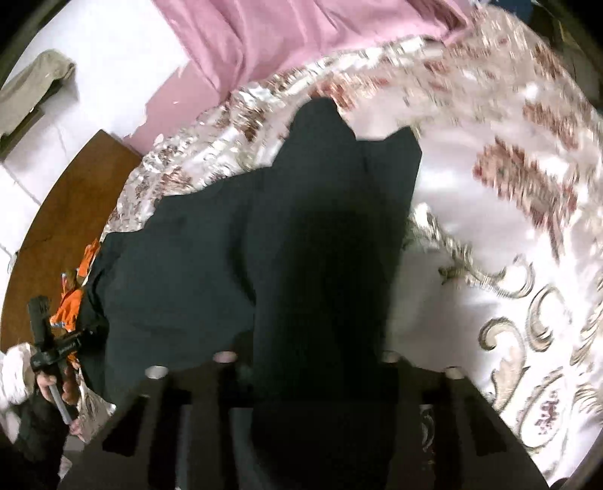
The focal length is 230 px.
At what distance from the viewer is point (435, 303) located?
115 mm

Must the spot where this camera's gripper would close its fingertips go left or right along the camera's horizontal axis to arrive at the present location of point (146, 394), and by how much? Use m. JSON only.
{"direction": "left", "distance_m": 0.053}

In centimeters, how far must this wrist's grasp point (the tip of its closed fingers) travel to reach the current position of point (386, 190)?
9.8

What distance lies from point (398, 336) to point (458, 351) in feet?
0.121

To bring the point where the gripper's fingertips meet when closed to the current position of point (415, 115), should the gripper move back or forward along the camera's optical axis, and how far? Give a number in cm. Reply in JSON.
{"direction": "forward", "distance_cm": 5.8}

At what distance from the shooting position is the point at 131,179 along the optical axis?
1.029 metres

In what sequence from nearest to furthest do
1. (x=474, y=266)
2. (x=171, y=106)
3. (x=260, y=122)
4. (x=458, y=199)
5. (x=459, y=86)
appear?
(x=474, y=266)
(x=458, y=199)
(x=459, y=86)
(x=260, y=122)
(x=171, y=106)

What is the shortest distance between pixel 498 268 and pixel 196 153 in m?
0.587

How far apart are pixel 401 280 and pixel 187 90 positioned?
4.318 ft

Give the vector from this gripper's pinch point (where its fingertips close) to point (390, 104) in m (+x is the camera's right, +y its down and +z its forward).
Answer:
(0.098, -0.206, 0.079)

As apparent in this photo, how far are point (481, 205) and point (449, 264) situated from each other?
0.054 meters

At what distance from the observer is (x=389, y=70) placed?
25.0cm

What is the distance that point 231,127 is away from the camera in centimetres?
47.1

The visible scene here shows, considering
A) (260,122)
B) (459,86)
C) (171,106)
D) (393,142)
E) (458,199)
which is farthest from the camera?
(171,106)

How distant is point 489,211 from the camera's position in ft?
0.392

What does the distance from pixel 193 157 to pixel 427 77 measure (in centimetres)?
50.7

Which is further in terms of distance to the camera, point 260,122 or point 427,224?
point 260,122

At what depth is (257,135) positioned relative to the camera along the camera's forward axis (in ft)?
1.389

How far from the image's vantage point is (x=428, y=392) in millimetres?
64

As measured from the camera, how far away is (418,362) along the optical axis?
0.105 metres

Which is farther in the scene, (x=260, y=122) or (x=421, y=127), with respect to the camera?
(x=260, y=122)

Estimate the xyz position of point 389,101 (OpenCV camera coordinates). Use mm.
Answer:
(99, -176, 210)

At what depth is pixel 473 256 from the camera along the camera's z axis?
114 mm

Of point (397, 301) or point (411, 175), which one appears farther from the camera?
point (411, 175)

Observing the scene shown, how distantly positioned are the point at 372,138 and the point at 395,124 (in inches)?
1.29

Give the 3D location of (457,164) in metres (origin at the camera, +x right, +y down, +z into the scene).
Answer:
(0.123, -0.072, 0.145)

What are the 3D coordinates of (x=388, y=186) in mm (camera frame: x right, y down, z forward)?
(58, -47, 146)
